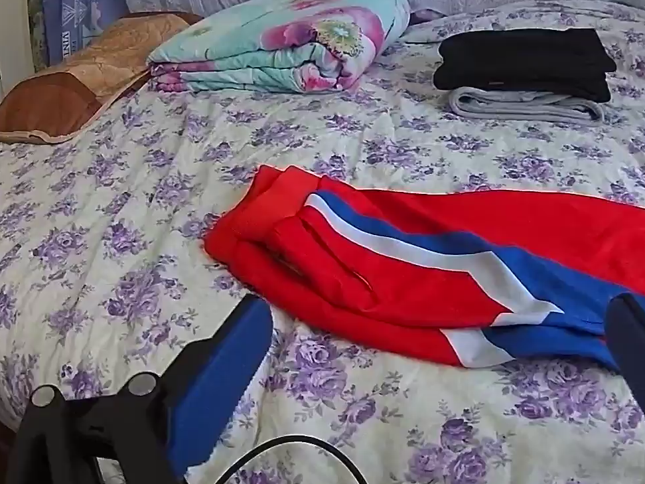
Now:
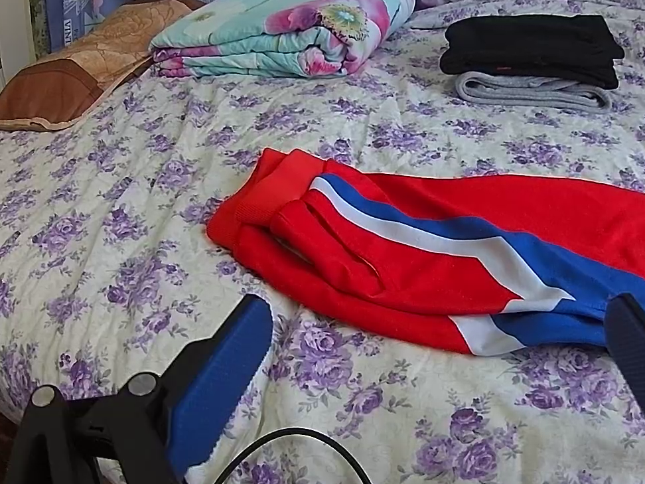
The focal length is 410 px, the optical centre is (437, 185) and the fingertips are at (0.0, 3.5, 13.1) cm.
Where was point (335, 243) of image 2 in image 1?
[329, 258]
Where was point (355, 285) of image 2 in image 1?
[349, 299]
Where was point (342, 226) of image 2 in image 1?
[336, 241]
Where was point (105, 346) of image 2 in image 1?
[106, 358]
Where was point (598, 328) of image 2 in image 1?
[587, 339]
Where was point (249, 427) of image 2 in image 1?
[247, 437]
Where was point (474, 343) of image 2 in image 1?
[465, 356]
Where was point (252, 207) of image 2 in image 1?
[248, 223]
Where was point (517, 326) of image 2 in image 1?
[507, 339]
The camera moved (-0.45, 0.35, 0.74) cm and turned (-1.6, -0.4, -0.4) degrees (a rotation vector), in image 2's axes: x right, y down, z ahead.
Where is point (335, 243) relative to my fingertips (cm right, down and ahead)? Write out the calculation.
Same point in image 1: (329, 258)
Lens distortion: small
Corrected for the turn = (329, 258) rotated by (1.6, 0.4, 0.4) degrees = (332, 245)
Shift in x = 332 - 335 = -3 px, too small to triangulate
Estimated depth: about 28.2 cm
Right of the camera: about -7.3 cm
Down from the camera: about 4.2 cm
From the fingertips = (right, down, depth) - fingertips = (-7.3, 4.2, 28.2) - (0.0, 3.5, 13.1) = (-7.3, 0.7, 15.1) cm
Between the fingers? no
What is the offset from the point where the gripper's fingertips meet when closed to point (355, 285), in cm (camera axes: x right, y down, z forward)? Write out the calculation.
Same point in image 1: (349, 299)
Lens distortion: small
Corrected for the turn = (349, 299) rotated by (1.6, 0.4, 0.4) degrees = (352, 286)
Shift in x = 352 - 355 = -3 px, too small to triangulate
Estimated depth: about 25.4 cm
Right of the camera: about -5.3 cm
Down from the camera: about 6.4 cm
From the fingertips = (right, down, depth) - fingertips = (-5.3, 6.4, 25.4) - (0.0, 3.5, 13.1) = (-5.3, 2.9, 12.3) cm
Between the fingers? no
